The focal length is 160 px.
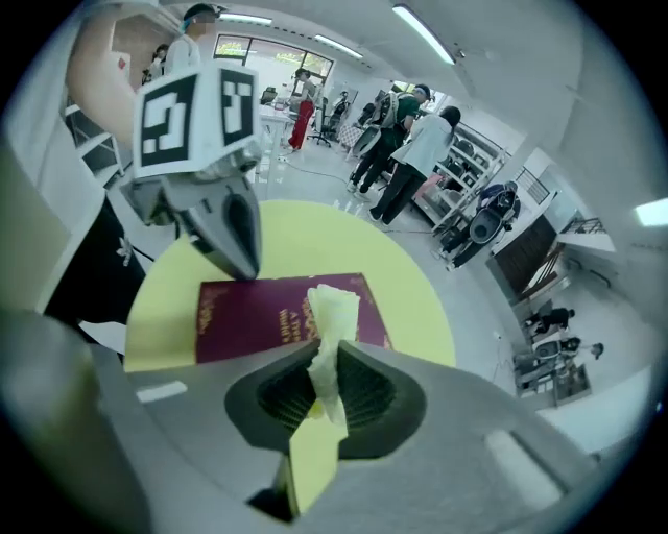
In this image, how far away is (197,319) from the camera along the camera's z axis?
12.5 centimetres

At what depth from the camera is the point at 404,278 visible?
0.346 meters

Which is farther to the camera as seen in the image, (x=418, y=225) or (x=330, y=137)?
(x=330, y=137)

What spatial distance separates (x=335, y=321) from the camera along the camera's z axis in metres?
0.105

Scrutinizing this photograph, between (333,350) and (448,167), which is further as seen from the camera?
(448,167)

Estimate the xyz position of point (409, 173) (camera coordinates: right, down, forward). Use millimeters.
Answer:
(878, -980, 1490)

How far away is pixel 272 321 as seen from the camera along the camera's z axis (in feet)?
0.509

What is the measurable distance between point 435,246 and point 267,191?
251.3 cm

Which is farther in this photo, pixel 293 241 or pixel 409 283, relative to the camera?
pixel 409 283

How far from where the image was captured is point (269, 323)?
153 millimetres

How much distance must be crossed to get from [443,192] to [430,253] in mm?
1687

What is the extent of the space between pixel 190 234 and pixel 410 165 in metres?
1.937

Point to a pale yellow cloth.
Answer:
(335, 308)

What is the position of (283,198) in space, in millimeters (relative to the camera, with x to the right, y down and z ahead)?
(-502, -689, 1590)

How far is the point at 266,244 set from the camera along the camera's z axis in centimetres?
26.6

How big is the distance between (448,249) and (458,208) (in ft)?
2.662

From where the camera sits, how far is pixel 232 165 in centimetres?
10.9

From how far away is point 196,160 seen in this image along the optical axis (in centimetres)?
7.0
